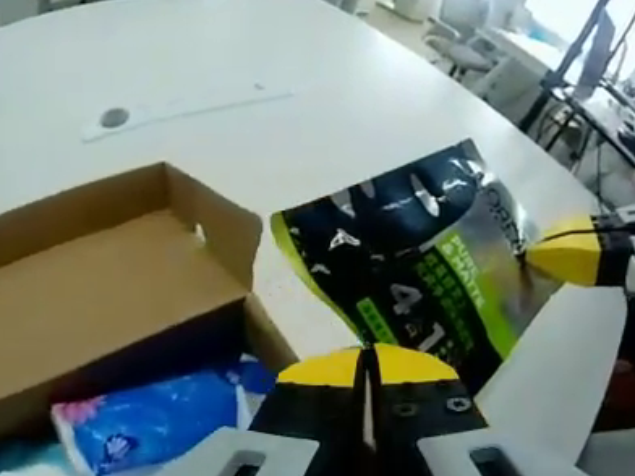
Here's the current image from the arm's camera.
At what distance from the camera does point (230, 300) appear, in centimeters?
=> Around 16.4 centimeters.
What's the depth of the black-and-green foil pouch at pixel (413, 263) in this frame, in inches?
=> It's 5.9 inches away.
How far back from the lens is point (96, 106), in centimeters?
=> I'd say 35.6 centimeters.
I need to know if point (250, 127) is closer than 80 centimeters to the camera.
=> Yes.
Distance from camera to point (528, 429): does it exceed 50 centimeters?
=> No.
